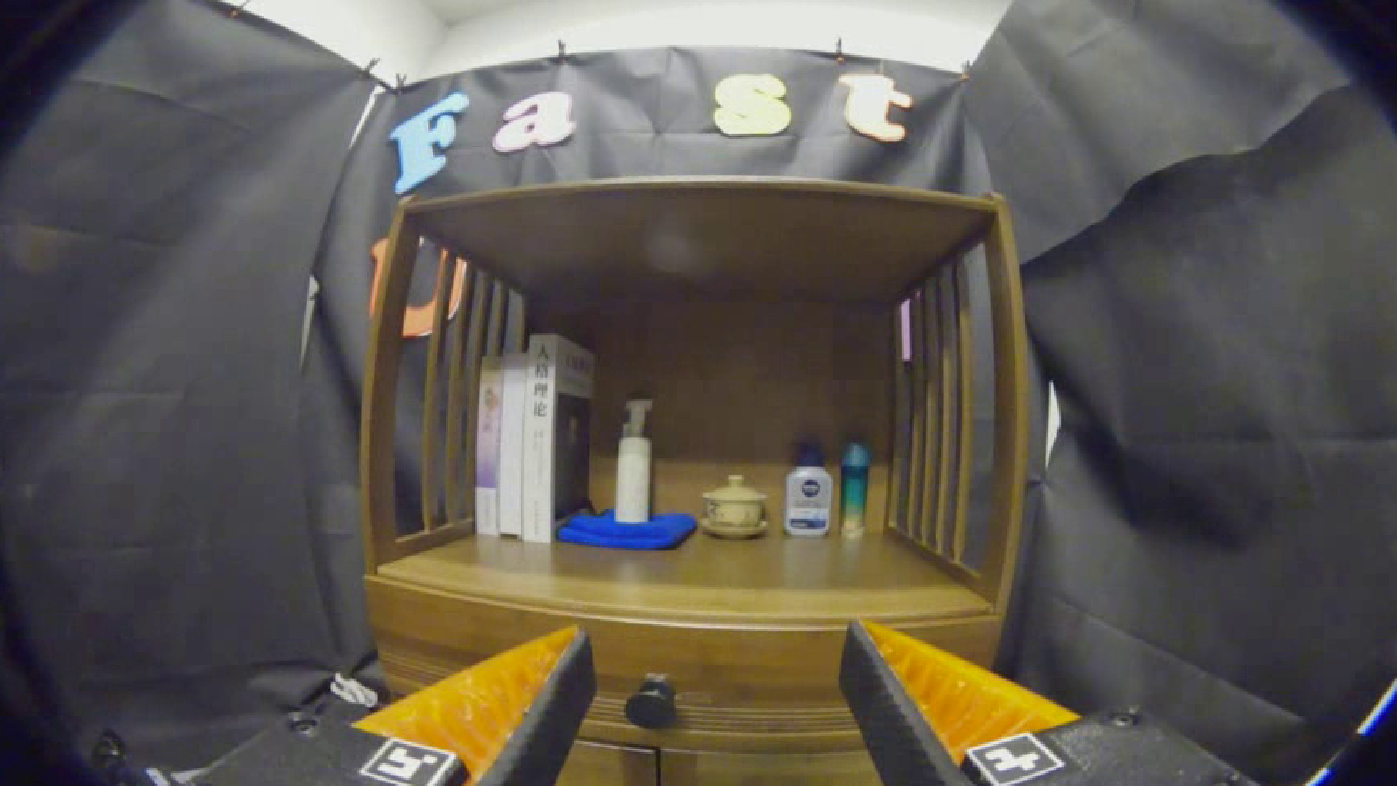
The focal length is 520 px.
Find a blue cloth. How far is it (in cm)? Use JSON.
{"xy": [592, 529], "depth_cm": 56.6}
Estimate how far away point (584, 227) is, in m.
0.453
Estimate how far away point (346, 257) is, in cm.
96.3
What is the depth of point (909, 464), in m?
0.604
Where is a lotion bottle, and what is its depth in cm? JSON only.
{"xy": [634, 448], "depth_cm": 66.4}
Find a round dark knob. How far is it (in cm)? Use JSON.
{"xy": [649, 707], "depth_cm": 30.9}
